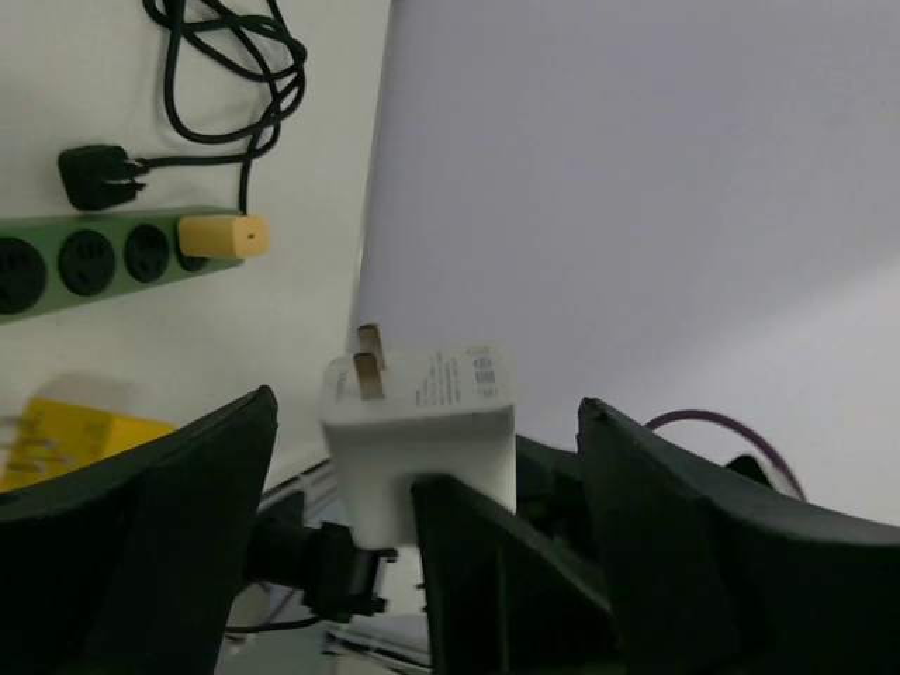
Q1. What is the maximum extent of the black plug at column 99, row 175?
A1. 0.047 metres

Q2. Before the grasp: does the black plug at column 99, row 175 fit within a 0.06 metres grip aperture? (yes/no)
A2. yes

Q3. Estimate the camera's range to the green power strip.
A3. 0.291 metres

